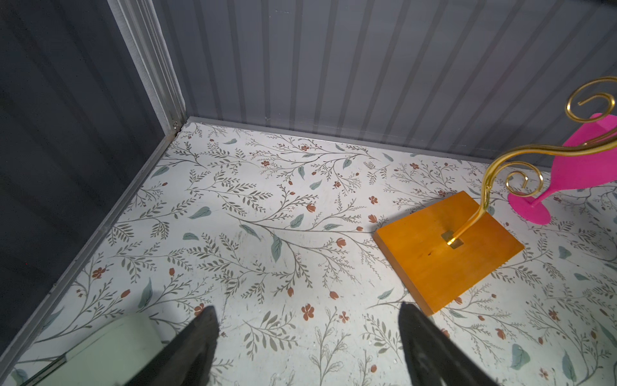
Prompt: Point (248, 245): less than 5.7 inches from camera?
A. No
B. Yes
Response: A

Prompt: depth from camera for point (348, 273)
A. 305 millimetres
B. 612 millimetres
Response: A

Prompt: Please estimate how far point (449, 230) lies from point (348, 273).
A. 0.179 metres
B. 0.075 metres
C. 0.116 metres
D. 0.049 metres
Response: A

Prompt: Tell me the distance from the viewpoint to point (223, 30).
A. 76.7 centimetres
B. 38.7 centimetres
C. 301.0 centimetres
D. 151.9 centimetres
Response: B

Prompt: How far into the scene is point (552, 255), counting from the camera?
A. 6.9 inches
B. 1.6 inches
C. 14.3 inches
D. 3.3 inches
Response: C

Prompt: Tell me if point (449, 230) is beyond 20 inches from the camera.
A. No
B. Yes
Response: A

